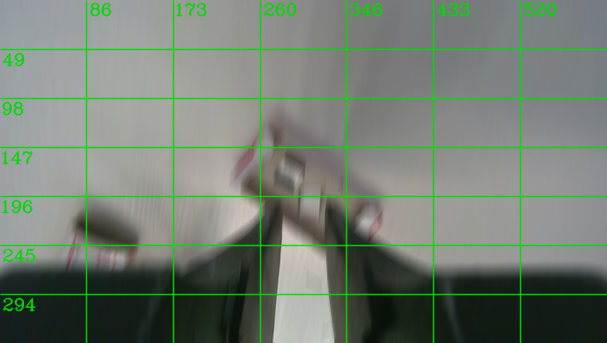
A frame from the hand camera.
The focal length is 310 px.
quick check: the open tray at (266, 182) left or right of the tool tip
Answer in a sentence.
Relative to my fingers, the open tray at (266, 182) is on my left.
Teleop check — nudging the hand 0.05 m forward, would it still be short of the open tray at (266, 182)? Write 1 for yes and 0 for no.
0
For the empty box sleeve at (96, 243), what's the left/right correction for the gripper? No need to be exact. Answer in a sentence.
Measured left/right from the fingertips, the empty box sleeve at (96, 243) sits 0.12 m to the left.
